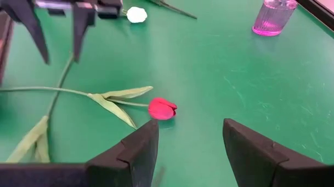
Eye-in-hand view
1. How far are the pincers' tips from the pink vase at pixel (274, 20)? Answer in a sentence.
The distance separating the pink vase at pixel (274, 20) from the fingertips is 390mm.
